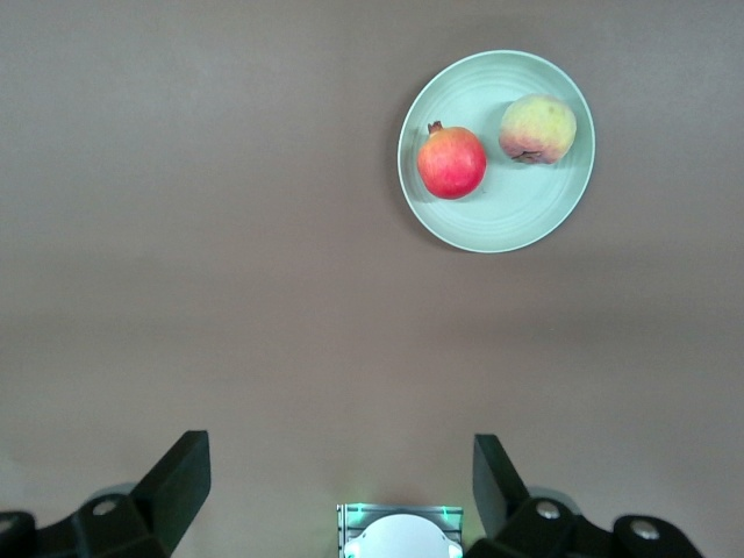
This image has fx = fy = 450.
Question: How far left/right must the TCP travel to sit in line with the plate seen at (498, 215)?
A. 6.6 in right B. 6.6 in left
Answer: A

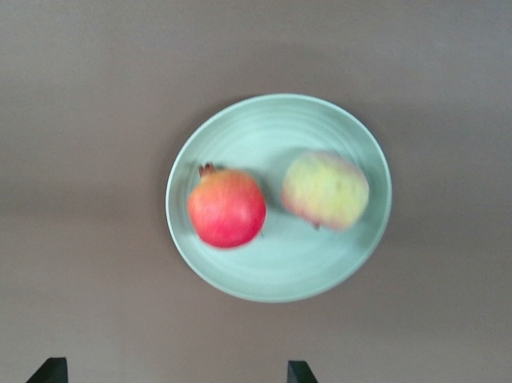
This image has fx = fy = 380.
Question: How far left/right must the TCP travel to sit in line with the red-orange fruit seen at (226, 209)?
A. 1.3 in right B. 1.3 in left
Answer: A

